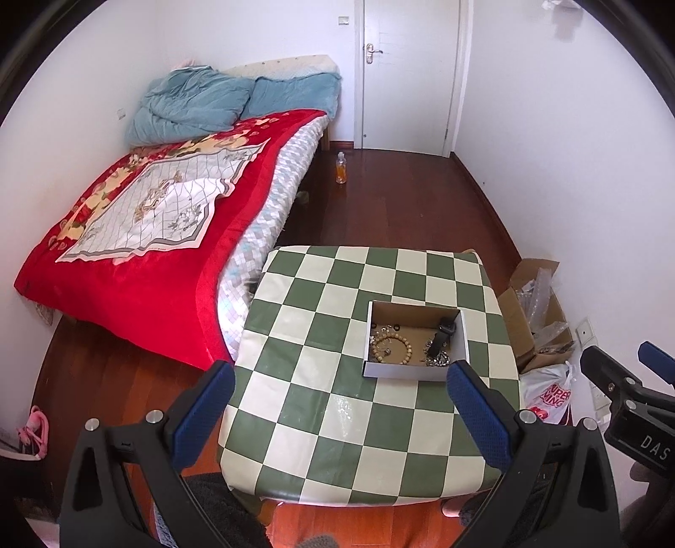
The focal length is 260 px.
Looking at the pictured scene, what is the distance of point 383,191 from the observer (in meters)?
1.64

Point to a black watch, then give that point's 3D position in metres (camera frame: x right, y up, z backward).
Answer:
(441, 335), at (0.182, -0.089, -0.432)

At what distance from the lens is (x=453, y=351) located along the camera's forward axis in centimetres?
44.5

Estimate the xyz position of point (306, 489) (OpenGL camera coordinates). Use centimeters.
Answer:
(-5.1, -31.6, -30.9)

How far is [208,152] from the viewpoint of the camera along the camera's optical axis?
1.10 meters

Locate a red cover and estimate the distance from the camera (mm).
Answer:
[156,286], 509 mm

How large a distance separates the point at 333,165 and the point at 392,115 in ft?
2.38

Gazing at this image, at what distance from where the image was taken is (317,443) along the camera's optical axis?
361mm

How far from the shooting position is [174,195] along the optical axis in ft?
2.63

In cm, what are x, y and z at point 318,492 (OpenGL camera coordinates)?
(-3.2, -32.0, -30.5)

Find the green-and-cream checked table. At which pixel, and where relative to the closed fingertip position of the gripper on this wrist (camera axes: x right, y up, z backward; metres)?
[329, 405], offset (-0.016, -0.166, -0.274)

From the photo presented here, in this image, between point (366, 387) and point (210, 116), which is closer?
point (366, 387)

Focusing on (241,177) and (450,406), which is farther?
(241,177)

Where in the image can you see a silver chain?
[439, 359]

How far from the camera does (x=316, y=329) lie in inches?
19.67

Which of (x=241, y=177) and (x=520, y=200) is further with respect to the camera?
(x=520, y=200)

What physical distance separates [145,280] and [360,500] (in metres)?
0.66

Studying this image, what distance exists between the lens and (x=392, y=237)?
4.386 feet

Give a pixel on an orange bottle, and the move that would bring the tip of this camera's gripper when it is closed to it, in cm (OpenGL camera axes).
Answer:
[341,169], offset (1.1, 82.6, -149.8)

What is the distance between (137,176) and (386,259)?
1.46 meters

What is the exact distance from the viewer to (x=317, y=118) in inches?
56.01

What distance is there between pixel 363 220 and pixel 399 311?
1055 millimetres

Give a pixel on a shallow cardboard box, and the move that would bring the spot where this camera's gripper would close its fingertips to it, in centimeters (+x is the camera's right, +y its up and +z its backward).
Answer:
[405,369], offset (10.6, -9.9, -26.2)
